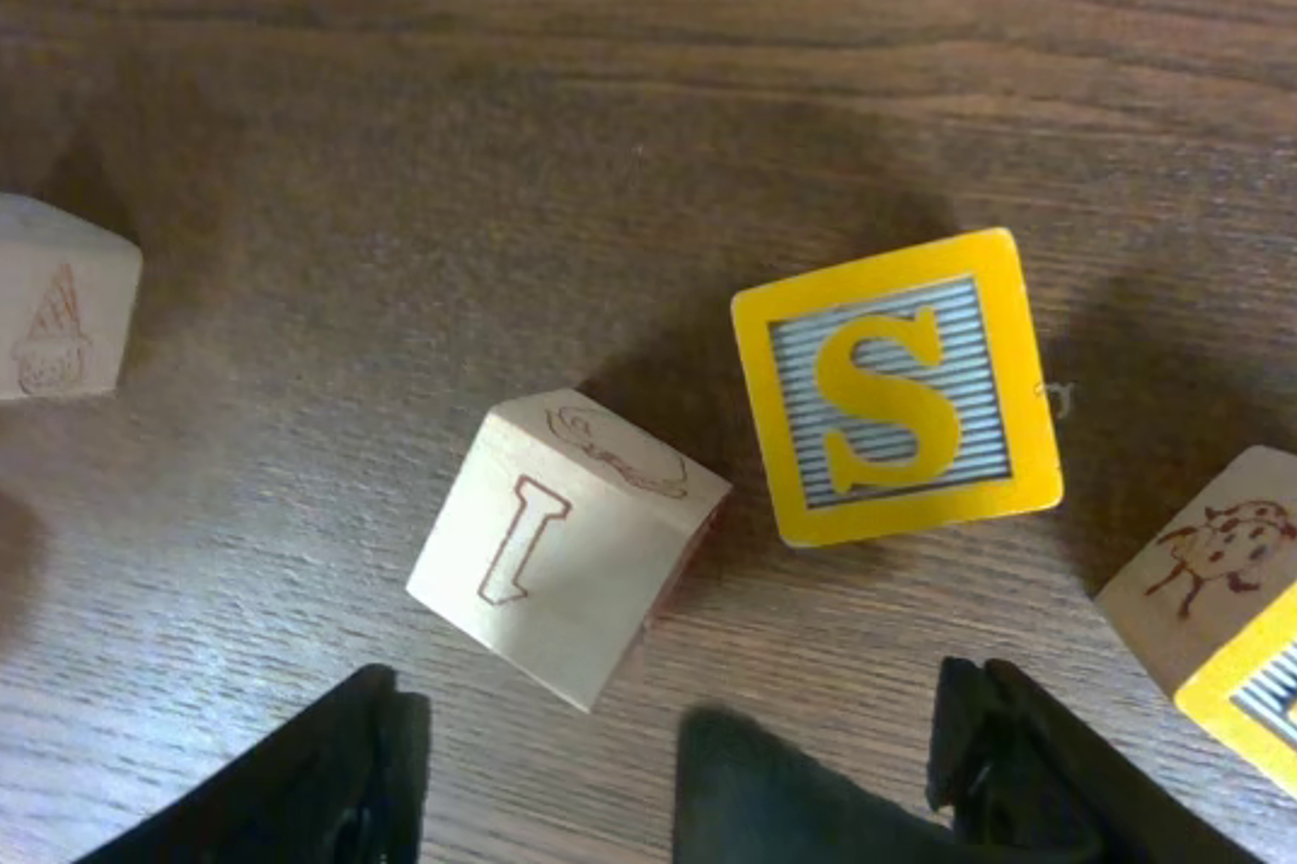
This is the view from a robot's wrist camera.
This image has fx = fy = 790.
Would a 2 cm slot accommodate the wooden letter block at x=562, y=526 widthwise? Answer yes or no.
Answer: No.
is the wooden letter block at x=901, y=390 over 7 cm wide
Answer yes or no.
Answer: No.
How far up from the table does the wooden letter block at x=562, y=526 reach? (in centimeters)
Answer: 3.3 cm.
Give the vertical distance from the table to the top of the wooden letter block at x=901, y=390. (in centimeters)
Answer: 3.2 cm.
